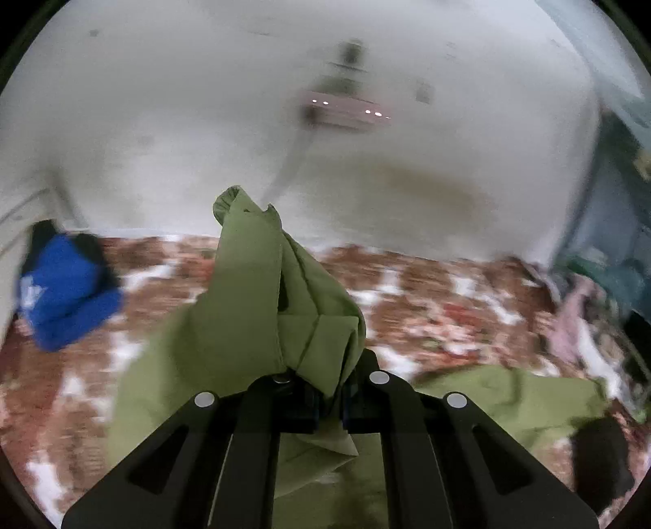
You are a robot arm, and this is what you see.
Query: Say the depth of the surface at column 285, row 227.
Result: around 0.687 metres
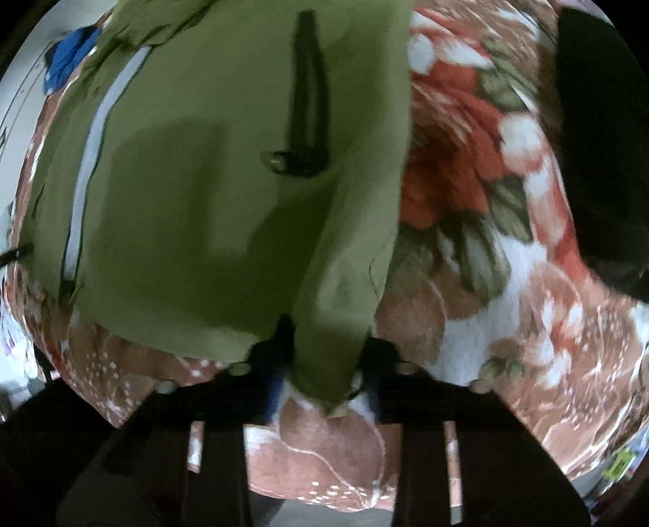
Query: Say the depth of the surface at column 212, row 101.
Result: around 0.144 metres
